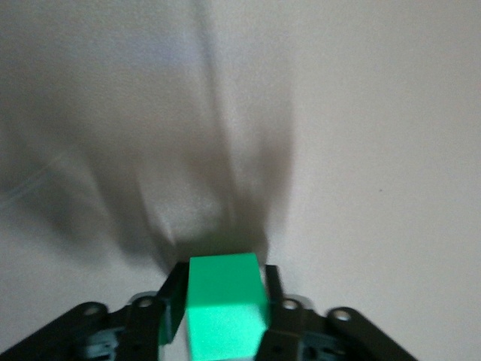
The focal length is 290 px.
- Measure the sideways offset of the green cube at [227, 307] from the jaws. A rough figure will do.
- 4 millimetres to the right
- What depth would a depth sensor at the camera report for the green cube at [227, 307]? A rough figure will do.
- approx. 118 millimetres
